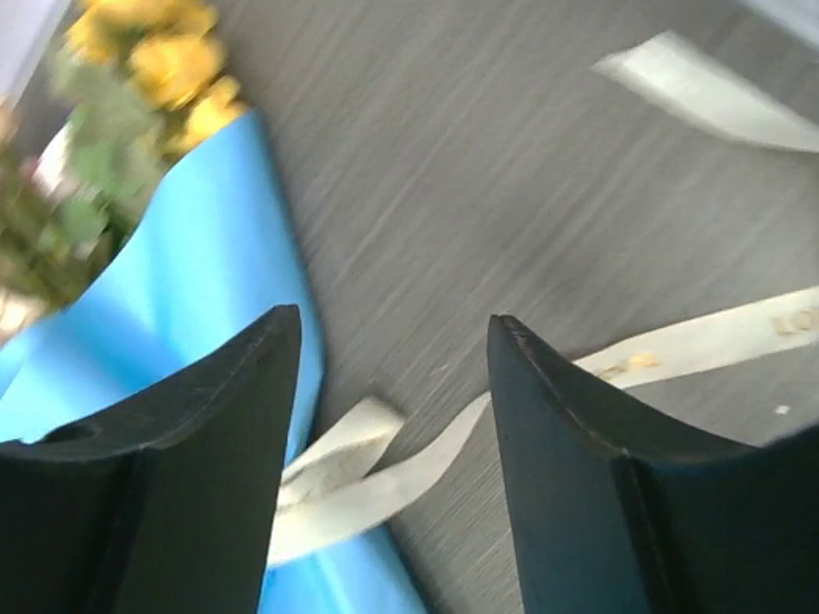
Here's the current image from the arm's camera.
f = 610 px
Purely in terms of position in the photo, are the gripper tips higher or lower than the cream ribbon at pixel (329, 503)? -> The gripper tips are higher in the photo.
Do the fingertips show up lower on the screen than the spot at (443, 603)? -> No.
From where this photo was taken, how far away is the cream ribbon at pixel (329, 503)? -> It's roughly 33.9 centimetres from the lens.
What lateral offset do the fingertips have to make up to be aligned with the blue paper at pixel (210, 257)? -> Estimate: 10.5 centimetres left.
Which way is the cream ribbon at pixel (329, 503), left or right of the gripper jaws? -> Hmm, left.
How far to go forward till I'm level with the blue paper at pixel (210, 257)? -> About 13.4 centimetres.
